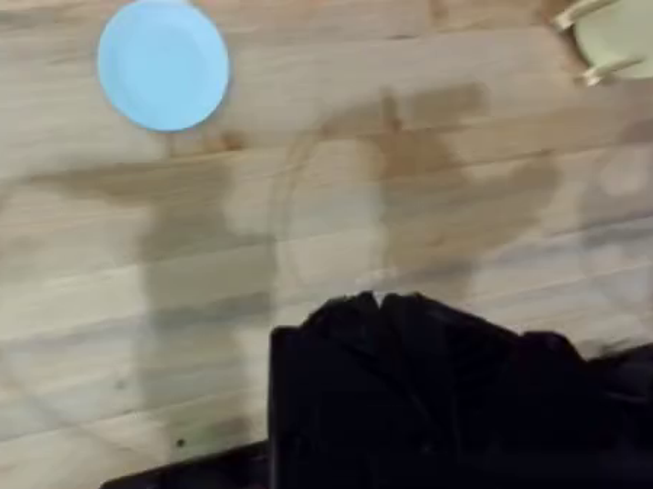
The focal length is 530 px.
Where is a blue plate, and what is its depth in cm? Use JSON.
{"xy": [164, 63], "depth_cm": 47.4}
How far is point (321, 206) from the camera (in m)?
0.527
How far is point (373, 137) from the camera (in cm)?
53.2
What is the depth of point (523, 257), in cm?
59.0
